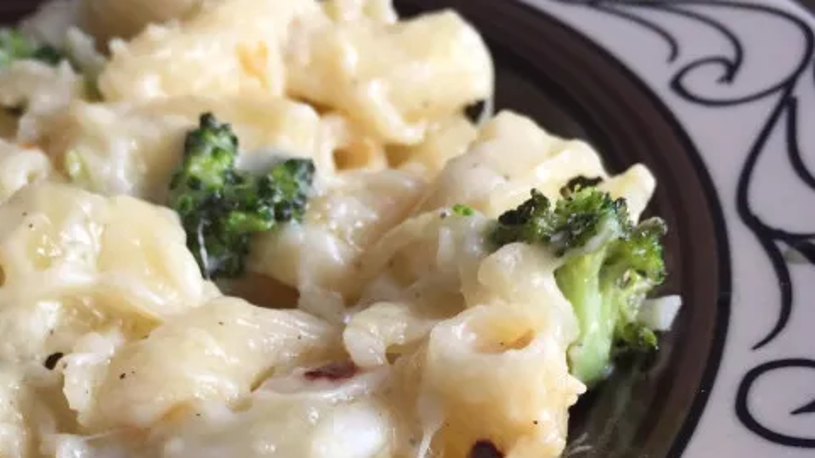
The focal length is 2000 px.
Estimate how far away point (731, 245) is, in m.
0.330
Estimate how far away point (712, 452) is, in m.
0.292
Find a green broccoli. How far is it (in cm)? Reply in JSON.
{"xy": [595, 268], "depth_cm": 31.1}
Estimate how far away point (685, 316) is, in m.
0.320
